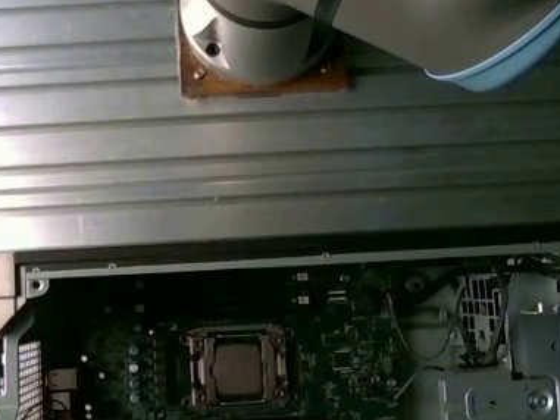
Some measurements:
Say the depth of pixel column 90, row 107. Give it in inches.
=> 21.8
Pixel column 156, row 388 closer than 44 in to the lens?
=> Yep
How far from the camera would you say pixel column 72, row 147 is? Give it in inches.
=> 21.6
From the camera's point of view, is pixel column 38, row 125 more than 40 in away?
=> Nope
